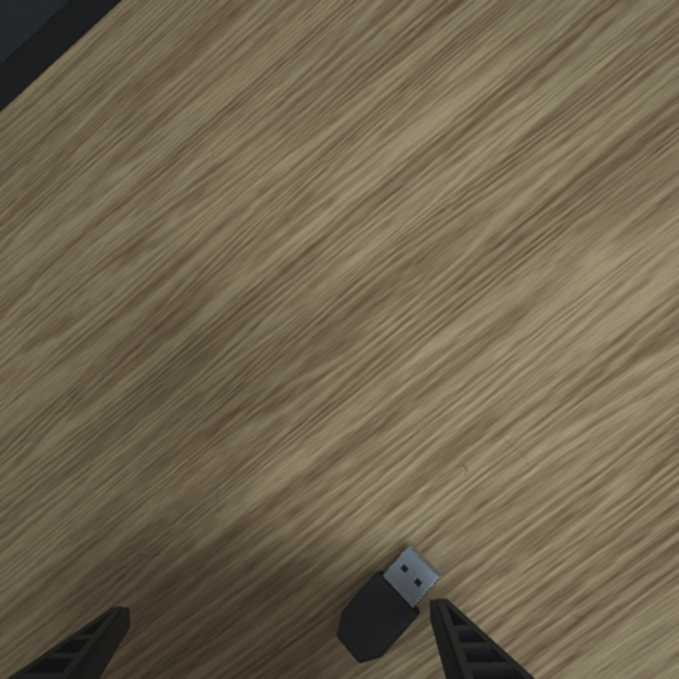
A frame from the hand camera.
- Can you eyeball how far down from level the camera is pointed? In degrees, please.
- 64°
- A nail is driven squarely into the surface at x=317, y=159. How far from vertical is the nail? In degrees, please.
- 0°
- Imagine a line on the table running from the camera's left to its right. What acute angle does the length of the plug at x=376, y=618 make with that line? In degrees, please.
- 46°
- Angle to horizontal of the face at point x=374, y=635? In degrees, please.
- 0°
